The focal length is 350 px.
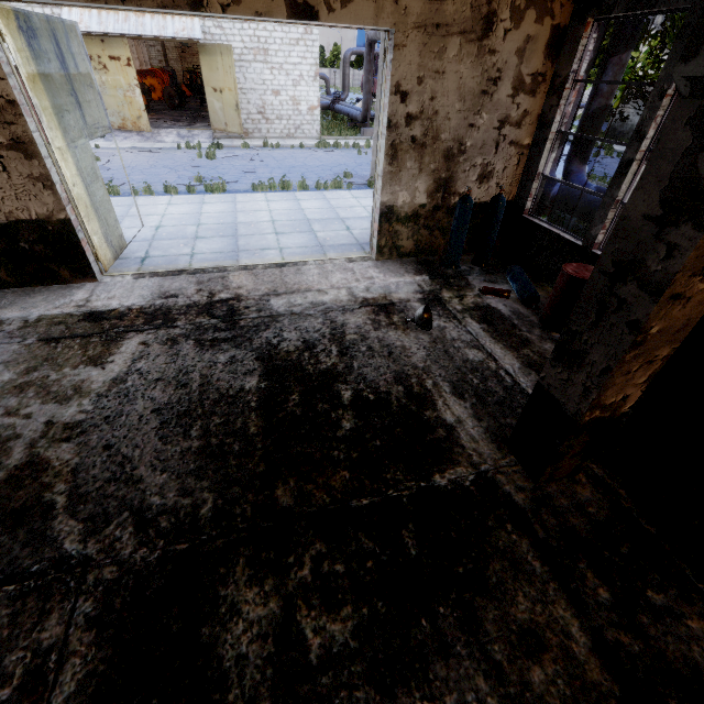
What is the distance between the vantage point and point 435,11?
5578 mm

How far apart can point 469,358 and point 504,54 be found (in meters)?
5.46

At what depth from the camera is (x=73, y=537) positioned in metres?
3.14

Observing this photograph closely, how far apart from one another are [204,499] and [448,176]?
23.6 ft

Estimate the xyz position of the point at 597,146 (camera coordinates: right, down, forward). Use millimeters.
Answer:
(16795, -14015, 24047)

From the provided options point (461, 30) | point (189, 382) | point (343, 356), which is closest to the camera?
point (189, 382)

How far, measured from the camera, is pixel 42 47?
5582 millimetres

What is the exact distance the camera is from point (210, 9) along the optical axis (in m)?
4.93

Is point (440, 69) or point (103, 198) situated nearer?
point (440, 69)

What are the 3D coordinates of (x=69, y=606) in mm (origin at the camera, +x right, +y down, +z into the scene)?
(-2196, 1982, 2740)

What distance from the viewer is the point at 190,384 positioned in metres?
4.69

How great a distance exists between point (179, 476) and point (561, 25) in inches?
362

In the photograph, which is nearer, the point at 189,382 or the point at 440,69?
the point at 189,382

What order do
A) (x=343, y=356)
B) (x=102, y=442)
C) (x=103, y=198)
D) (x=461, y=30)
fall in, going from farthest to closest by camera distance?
(x=103, y=198) → (x=461, y=30) → (x=343, y=356) → (x=102, y=442)

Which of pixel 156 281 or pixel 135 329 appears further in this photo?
pixel 156 281

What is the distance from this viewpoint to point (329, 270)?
7.53 meters

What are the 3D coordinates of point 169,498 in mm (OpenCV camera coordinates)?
(-1783, 1438, 3447)

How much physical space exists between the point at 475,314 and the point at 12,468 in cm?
663

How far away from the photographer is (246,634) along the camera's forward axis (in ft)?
8.70

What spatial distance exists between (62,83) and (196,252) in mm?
3427

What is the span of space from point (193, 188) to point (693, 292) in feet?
43.1

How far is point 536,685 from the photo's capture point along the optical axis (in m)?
2.49

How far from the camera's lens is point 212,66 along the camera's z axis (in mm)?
18656
